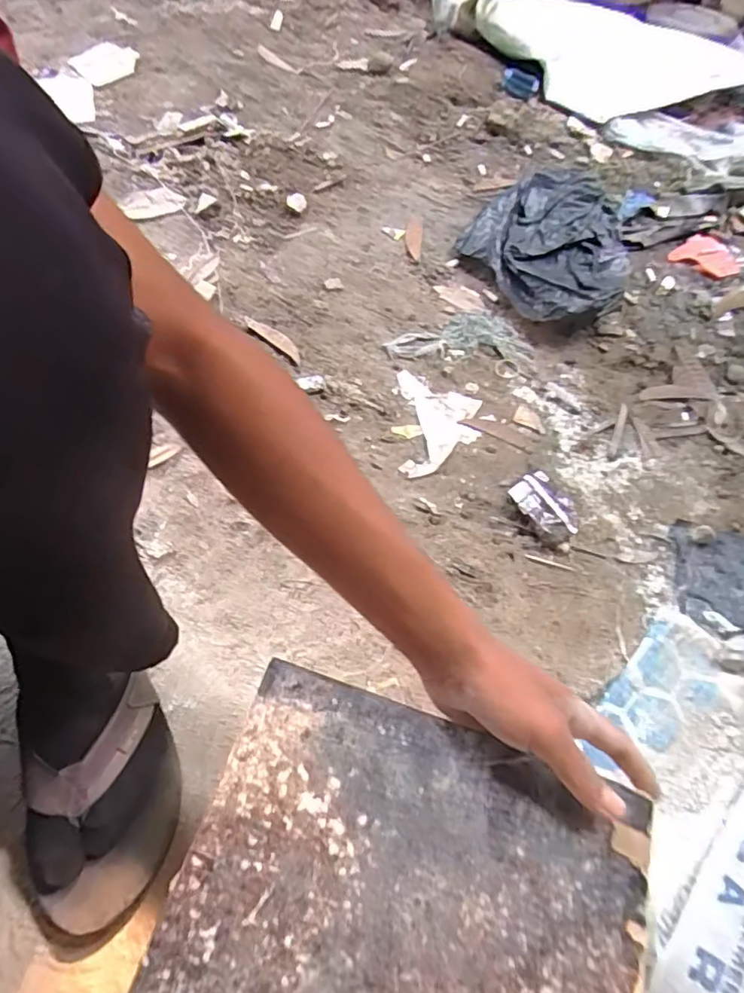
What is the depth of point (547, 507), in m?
0.62
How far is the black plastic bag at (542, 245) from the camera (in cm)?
82.1
